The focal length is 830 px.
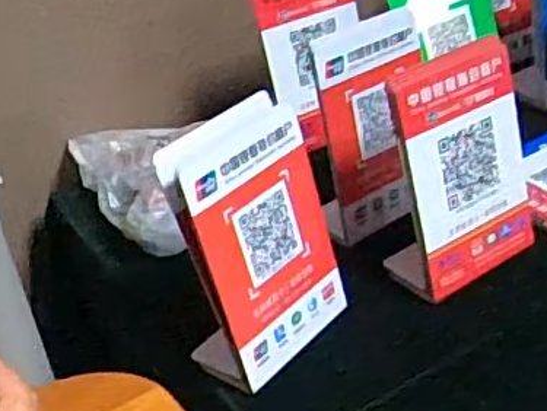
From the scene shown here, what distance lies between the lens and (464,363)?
3.908 ft

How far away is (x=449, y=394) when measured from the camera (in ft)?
4.01

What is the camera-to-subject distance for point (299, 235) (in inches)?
22.44

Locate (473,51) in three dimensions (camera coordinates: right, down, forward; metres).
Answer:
(0.143, -0.110, 0.602)

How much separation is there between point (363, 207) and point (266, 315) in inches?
6.46

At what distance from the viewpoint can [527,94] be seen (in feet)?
2.87

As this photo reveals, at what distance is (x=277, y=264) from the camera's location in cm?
55.4

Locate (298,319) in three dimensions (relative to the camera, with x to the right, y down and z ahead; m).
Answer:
(0.017, 0.080, 0.577)

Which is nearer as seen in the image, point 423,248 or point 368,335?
point 423,248

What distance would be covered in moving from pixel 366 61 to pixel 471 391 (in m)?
0.70

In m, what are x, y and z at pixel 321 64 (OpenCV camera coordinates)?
(0.036, -0.106, 0.631)

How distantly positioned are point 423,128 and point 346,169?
9.8 centimetres

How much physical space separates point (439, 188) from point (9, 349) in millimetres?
323

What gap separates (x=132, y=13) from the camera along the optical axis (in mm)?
786

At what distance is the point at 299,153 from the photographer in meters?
0.57

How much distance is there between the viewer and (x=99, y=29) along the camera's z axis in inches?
30.98

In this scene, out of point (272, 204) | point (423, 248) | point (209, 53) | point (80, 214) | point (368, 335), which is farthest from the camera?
point (368, 335)

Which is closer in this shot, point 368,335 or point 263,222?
point 263,222

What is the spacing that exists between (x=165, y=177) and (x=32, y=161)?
1.203 feet

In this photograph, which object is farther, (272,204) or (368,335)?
(368,335)

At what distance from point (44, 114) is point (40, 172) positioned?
59mm

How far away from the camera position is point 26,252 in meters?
0.84

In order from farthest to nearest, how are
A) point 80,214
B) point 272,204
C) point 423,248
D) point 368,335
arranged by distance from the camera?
point 368,335 > point 80,214 > point 423,248 > point 272,204
